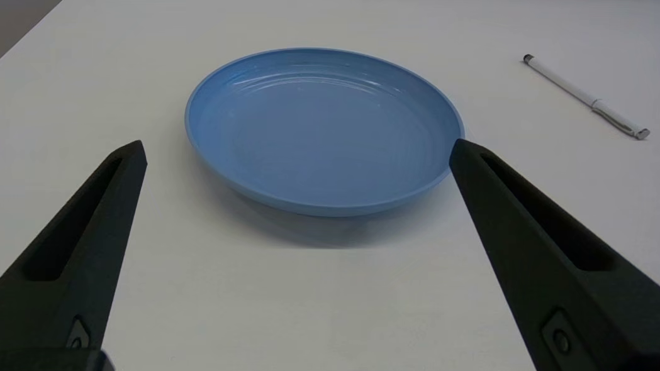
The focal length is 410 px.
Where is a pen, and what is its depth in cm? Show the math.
Location: (584, 97)
Opposite edges: (523, 59), (645, 137)
Apparent span = √((645 - 523)² + (137 - 59)²) = 145 px
Actual span ≈ 13.8 cm
Depth = focal length × actual span / apparent span = 410 × 13.8 / 145 = 39.0 cm
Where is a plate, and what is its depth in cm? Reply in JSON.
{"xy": [323, 126], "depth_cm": 32.3}
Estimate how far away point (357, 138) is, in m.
0.314
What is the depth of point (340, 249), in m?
0.241
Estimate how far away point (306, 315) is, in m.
0.209
